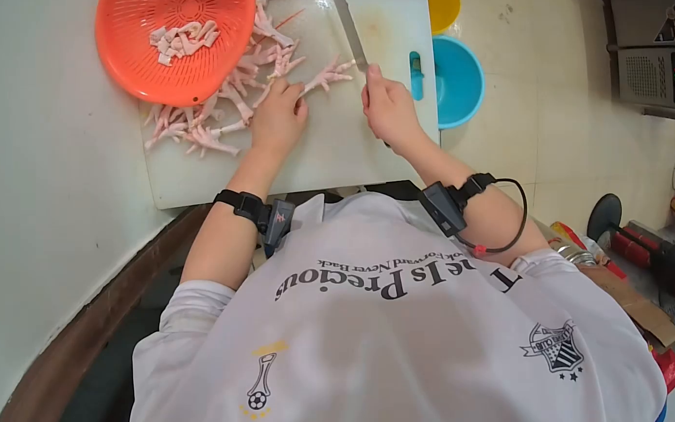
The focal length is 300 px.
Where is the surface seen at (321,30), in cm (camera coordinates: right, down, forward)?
(-3.7, -33.0, 47.3)

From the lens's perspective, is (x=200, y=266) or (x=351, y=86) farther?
(x=351, y=86)

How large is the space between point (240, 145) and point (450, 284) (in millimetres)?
435

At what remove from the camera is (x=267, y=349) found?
207 millimetres

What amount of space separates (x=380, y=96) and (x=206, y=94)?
0.911 feet

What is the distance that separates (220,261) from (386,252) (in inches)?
8.20

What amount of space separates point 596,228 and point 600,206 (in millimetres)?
186

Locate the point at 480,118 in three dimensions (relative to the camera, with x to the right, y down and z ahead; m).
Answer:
(0.742, -0.485, 1.377)

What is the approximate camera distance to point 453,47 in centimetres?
101.1

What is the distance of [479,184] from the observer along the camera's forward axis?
0.370m

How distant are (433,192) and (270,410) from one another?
304mm

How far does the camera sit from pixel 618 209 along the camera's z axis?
1625 mm

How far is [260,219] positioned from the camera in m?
0.423

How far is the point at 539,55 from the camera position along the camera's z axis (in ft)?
4.040

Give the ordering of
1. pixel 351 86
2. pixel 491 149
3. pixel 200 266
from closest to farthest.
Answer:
1. pixel 200 266
2. pixel 351 86
3. pixel 491 149

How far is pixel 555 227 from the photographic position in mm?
1568

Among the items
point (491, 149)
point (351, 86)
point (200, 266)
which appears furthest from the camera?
point (491, 149)

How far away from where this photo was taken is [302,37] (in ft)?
1.562

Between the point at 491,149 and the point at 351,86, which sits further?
the point at 491,149

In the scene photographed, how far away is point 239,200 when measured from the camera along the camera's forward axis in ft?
1.322

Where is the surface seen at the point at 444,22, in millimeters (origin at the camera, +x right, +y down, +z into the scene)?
(388, -720, 913)

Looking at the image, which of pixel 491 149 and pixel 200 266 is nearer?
pixel 200 266

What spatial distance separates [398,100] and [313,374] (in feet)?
1.167
